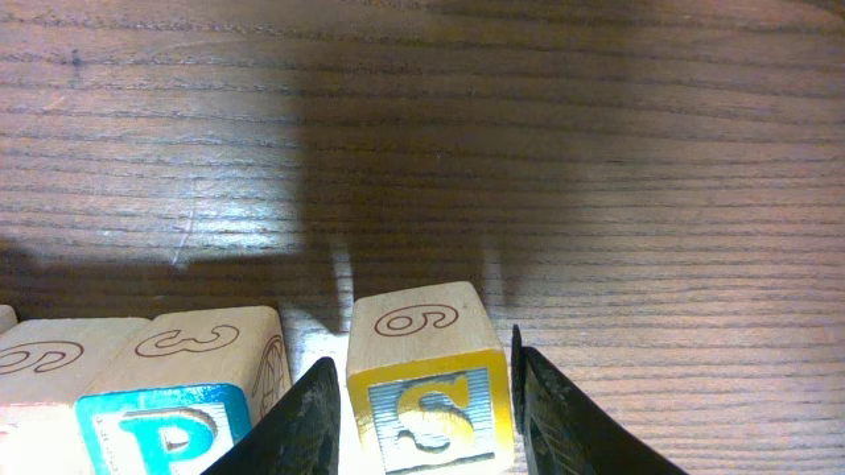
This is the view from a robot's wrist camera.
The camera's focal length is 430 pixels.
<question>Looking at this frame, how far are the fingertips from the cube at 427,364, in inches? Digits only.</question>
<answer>0.8</answer>
